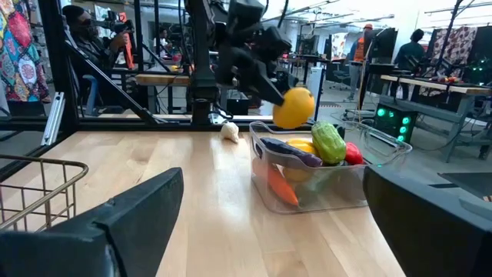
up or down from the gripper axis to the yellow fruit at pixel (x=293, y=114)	down
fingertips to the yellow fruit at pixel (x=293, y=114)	292 millimeters
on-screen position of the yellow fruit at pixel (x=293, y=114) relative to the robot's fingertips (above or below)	above
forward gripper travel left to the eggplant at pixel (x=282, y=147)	305 millimeters
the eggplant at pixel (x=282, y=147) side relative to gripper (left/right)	right
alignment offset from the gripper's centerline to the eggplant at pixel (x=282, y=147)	53 millimeters right, 108 millimeters down
